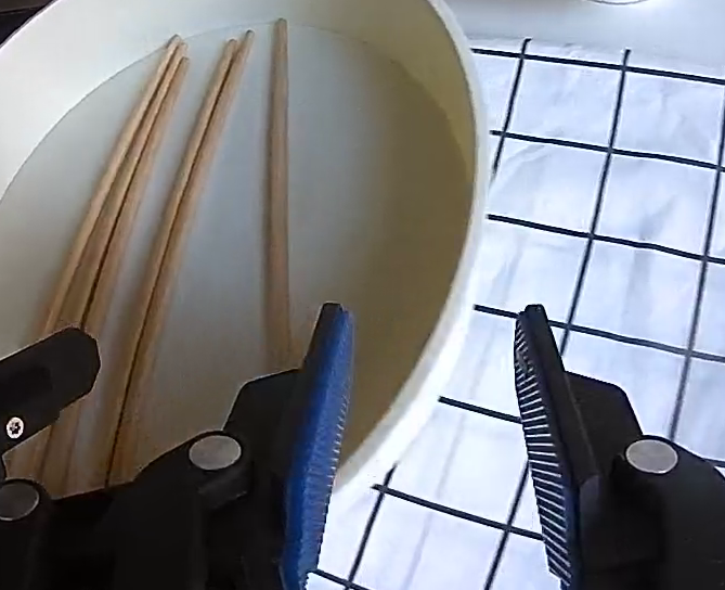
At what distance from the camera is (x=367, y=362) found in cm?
23.8

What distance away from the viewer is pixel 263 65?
0.309 metres

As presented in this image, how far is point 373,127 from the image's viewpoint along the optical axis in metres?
0.276

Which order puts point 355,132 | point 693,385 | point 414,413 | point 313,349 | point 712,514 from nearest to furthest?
point 712,514 < point 313,349 < point 414,413 < point 693,385 < point 355,132

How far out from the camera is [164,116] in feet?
1.030

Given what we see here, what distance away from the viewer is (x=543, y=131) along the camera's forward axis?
27.4 centimetres

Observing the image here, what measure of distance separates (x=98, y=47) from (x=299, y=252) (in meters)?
0.179

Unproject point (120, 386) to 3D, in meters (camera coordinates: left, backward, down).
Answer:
(0.099, -0.260, 0.040)

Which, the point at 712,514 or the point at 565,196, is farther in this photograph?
the point at 565,196

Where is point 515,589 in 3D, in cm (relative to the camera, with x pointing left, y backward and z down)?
(-5.0, -21.4, 10.5)

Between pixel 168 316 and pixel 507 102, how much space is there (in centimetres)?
17.3

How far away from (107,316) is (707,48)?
30.5 cm

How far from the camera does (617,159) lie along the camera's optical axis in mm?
258

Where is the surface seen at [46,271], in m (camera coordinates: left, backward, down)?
(0.155, -0.301, -0.006)

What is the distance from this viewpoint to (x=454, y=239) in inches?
9.68

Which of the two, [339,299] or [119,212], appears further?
[119,212]

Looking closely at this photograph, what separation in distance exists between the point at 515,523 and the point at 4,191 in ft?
1.008

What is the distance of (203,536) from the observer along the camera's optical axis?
73 mm

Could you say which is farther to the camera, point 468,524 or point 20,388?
point 468,524

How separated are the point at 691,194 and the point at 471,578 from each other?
171 millimetres

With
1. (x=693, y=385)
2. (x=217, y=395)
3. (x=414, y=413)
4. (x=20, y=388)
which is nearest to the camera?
(x=20, y=388)

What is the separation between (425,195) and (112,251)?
143mm

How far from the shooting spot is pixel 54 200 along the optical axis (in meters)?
0.319
